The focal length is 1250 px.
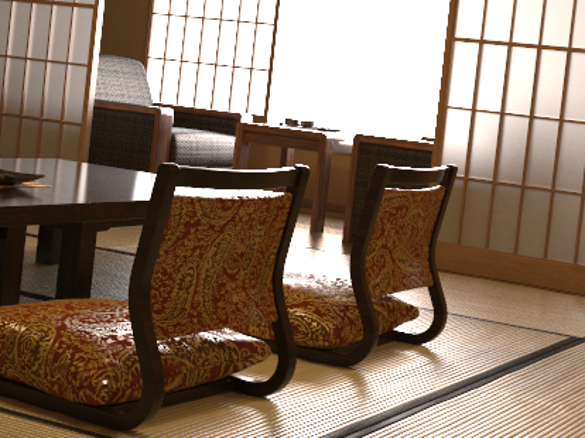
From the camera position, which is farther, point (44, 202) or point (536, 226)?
point (536, 226)

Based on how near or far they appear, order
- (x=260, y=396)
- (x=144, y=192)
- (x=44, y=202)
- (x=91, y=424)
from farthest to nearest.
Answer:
(x=144, y=192), (x=44, y=202), (x=260, y=396), (x=91, y=424)

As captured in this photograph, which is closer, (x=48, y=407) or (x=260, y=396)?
(x=48, y=407)

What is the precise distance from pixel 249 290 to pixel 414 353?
3.02ft

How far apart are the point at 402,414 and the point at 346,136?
3.67 meters

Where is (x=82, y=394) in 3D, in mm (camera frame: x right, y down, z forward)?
(-415, 350, 2614)

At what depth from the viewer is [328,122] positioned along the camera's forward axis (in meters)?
12.9

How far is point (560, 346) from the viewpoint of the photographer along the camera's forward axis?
12.9 feet

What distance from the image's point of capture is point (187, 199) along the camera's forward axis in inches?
102

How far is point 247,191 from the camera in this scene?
4.22 metres

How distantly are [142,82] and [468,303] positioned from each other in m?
3.40

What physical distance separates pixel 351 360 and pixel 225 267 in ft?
2.37

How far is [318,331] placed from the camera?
333cm

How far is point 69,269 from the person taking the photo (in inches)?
141

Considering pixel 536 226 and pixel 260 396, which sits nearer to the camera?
pixel 260 396

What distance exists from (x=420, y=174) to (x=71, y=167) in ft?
4.95

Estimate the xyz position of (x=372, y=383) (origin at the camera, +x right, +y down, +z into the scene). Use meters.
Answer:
(0.20, 0.42, 3.20)

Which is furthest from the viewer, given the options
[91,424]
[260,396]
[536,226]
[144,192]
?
[536,226]

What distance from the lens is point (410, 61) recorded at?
14.0 m

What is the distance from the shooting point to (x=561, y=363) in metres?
3.65

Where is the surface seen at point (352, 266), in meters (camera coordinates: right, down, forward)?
(0.16, 0.12, 3.32)

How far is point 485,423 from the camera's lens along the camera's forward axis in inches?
114

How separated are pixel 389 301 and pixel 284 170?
100 centimetres
